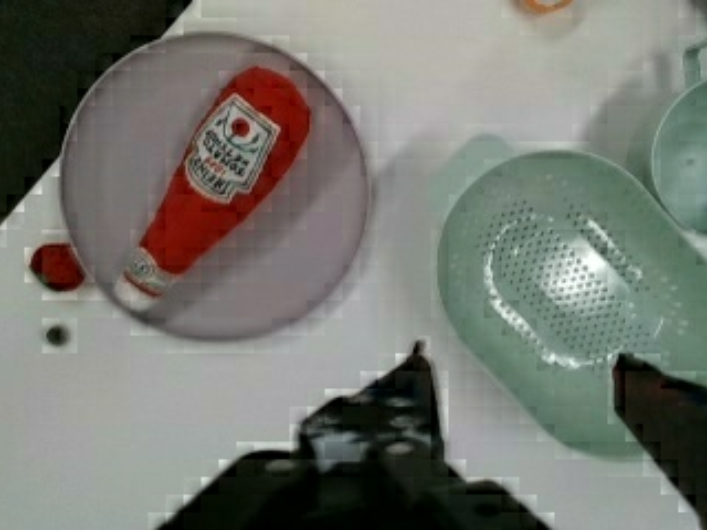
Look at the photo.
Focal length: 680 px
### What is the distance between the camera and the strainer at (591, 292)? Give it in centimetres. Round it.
54 cm

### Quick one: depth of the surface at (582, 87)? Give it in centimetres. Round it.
58 cm

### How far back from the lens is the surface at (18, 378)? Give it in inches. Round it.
23 in

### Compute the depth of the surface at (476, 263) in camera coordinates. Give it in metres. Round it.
0.54 m

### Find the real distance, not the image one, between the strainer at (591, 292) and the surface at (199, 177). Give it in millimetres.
322 mm

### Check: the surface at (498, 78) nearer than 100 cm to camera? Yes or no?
yes

